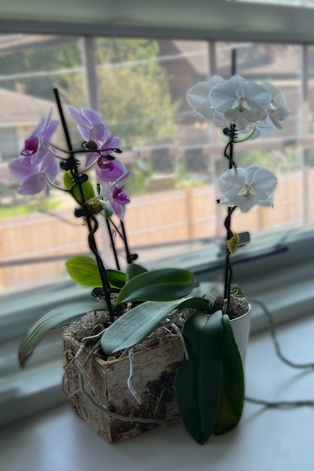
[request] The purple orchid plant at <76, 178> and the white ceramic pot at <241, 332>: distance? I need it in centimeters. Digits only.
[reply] 35.2
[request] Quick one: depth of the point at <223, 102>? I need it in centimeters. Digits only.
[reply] 94.5
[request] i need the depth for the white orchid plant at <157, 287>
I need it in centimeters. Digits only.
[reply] 103.5
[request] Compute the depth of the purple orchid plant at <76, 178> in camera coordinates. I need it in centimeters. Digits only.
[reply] 94.9
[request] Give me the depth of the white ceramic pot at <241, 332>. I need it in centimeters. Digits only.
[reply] 108.2
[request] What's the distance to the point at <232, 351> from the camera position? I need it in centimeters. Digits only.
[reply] 101.9
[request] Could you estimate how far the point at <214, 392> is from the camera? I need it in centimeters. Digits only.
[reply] 100.2
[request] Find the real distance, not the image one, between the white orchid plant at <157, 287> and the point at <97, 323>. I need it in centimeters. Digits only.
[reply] 12.3
